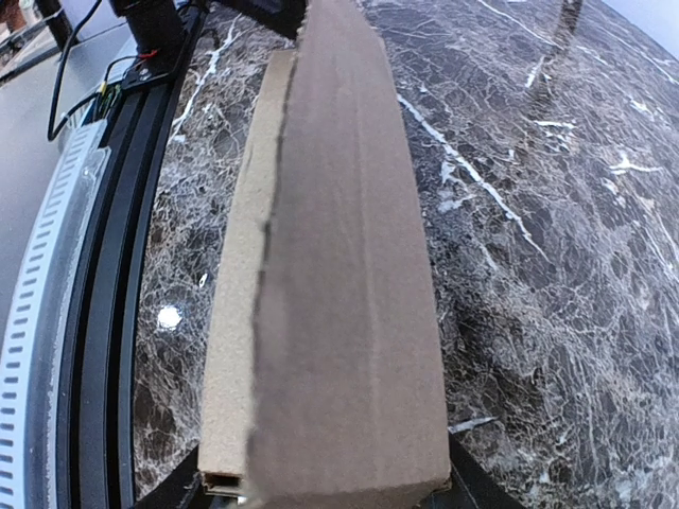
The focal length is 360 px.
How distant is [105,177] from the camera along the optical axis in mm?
259

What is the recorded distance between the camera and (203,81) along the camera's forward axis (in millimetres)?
319

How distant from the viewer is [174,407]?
0.535 feet

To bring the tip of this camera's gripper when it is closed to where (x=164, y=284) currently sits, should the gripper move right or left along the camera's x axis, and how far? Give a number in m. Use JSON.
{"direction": "left", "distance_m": 0.098}

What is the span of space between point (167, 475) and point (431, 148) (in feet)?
0.775

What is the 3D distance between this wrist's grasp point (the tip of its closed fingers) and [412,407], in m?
0.028

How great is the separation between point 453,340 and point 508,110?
20.1 cm

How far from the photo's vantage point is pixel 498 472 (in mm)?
70

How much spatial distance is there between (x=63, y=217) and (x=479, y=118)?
0.341 metres

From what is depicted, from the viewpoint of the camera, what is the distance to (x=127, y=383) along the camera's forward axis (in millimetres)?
171

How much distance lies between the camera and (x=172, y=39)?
35.4cm

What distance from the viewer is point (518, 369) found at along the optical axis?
15.7cm

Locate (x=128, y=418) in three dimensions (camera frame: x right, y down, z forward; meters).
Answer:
(-0.107, 0.087, 0.160)

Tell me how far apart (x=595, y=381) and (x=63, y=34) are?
0.831 m

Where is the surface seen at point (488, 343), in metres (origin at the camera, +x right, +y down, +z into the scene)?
(0.079, 0.044, 0.167)

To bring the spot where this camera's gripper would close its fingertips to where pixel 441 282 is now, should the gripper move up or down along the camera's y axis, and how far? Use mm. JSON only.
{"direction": "up", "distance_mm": 38}

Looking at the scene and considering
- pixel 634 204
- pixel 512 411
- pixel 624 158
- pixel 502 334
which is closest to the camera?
pixel 512 411

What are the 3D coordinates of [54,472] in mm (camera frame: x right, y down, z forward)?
(-158, 125, 141)

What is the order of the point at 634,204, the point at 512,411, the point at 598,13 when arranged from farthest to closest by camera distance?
the point at 598,13
the point at 634,204
the point at 512,411

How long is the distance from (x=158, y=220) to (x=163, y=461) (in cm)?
18.9

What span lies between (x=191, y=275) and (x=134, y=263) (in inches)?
1.84

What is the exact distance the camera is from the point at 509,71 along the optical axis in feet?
0.944

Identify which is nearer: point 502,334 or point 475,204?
point 502,334

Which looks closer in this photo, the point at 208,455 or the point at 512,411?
the point at 208,455

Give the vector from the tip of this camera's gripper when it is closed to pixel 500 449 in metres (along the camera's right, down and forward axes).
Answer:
(0.040, -0.006, -0.023)

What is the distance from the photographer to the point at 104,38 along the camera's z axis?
462mm

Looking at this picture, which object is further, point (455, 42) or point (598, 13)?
point (598, 13)
